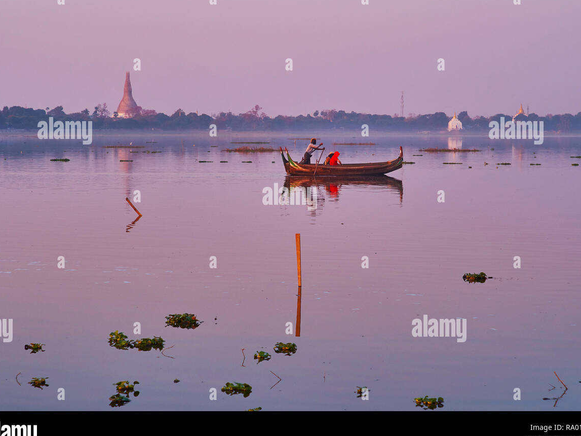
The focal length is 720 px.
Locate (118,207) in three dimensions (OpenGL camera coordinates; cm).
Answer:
(-763, 46, -3170)

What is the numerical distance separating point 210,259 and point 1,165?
53065 millimetres

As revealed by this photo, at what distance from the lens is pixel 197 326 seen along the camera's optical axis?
1293cm

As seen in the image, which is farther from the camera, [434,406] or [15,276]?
[15,276]

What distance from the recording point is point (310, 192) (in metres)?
38.7

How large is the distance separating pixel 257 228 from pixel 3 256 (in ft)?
28.8

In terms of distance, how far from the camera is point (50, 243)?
71.3ft

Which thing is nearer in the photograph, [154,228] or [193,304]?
[193,304]

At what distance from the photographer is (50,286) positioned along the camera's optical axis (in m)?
15.8

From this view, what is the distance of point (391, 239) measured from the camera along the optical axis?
74.9 feet

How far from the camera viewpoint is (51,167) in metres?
63.2

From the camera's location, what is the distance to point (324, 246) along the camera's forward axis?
21.1 m

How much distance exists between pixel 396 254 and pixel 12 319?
10.6m

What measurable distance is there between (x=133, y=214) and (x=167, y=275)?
12.9m

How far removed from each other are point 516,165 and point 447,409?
63969 millimetres

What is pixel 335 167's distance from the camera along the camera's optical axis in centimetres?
4702

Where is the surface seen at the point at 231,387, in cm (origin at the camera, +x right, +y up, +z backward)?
(-84, -240, -1011)

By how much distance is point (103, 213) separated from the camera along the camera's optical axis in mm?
29462

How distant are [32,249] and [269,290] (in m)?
8.70

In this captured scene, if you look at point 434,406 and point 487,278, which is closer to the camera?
point 434,406
